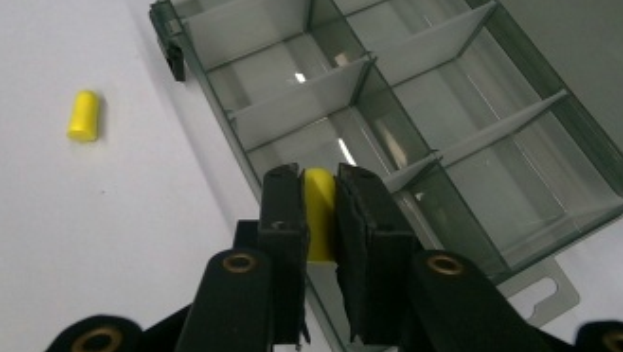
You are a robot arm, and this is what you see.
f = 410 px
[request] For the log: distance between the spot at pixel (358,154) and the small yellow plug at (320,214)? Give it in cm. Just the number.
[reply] 11.5
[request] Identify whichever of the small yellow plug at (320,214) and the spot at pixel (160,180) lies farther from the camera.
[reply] spot at pixel (160,180)
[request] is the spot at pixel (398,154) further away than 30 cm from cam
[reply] No.
